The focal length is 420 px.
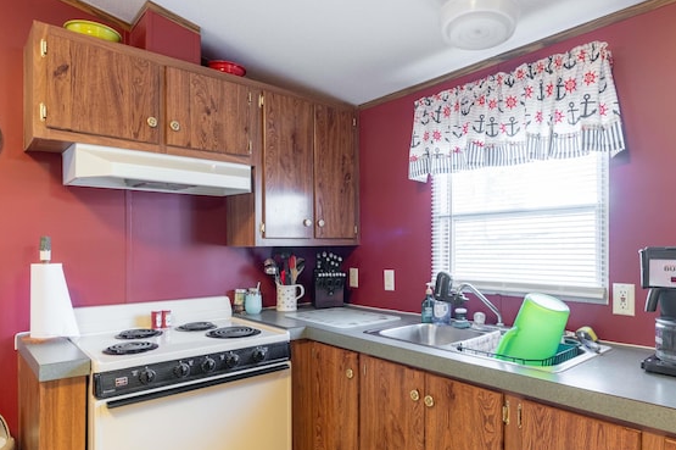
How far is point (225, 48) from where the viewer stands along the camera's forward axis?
7.56 ft

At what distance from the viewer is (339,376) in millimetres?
1943

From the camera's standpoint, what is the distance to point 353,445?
188cm

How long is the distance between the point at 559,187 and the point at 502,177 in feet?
0.96

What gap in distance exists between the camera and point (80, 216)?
2.07 meters

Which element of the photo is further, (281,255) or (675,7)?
(281,255)

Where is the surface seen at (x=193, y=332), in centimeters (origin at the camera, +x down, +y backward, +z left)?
(53, -209, 72)

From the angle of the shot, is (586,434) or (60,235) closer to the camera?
(586,434)

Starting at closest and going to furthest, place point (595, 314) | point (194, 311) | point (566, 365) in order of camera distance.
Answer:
point (566, 365), point (595, 314), point (194, 311)

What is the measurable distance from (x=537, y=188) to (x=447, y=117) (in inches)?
23.8

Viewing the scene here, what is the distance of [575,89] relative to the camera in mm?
1763

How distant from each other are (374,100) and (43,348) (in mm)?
2210

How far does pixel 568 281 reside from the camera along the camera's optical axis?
187cm

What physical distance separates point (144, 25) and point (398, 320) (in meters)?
1.94

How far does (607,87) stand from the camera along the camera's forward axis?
168cm

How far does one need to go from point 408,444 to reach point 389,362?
32 centimetres

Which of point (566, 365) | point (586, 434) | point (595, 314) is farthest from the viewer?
point (595, 314)

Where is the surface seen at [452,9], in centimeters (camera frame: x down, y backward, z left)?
(-78, -155, -41)

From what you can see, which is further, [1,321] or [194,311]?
[194,311]

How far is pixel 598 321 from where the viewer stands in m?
1.74

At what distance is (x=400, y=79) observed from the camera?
8.13ft

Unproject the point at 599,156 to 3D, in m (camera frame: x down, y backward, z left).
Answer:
(-0.29, -1.78, -1.11)

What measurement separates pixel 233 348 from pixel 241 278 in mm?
808
